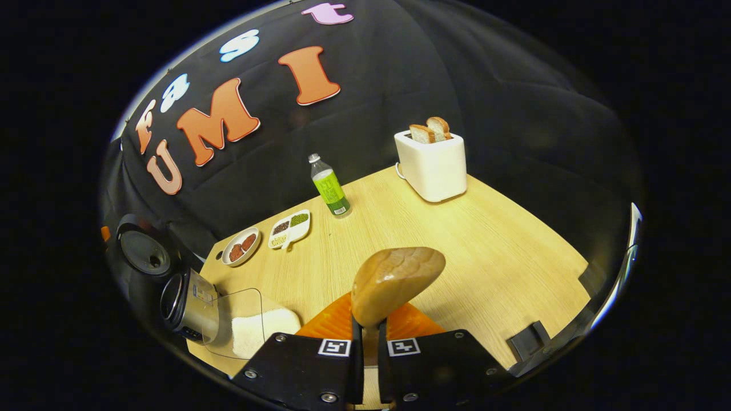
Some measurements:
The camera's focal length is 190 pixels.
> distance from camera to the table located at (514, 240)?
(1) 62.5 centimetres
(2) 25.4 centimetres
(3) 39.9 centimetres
2
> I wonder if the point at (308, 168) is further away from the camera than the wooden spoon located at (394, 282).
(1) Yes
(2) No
1
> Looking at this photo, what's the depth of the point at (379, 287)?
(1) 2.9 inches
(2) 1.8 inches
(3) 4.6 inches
1
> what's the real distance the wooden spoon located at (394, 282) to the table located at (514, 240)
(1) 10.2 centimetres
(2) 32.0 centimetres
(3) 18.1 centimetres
2
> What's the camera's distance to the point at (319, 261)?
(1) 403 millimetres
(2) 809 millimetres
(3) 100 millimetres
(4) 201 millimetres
1
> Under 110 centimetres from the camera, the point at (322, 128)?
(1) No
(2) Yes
2
